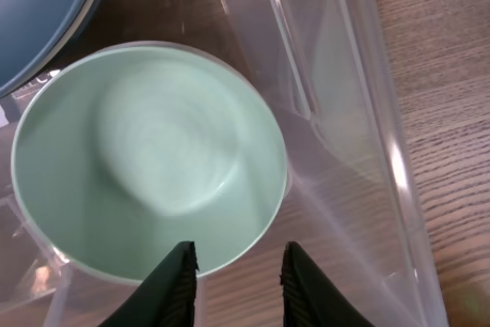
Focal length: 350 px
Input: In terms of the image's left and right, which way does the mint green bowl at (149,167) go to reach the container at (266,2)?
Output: right
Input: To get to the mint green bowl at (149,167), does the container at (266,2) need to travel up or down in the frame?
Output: down
